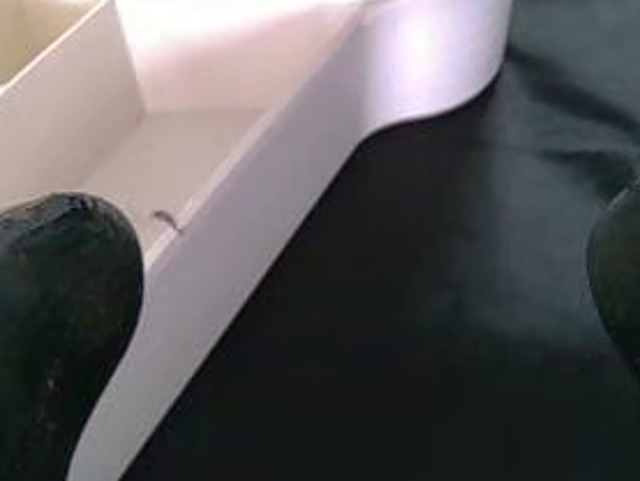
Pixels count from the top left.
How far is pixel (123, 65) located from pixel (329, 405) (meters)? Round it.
Roughly 0.09 m

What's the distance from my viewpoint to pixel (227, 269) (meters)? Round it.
Roughly 0.18 m

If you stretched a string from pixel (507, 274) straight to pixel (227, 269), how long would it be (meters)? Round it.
Roughly 0.06 m

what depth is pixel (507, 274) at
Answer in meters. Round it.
Roughly 0.20 m

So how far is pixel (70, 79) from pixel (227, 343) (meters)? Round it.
Roughly 0.06 m

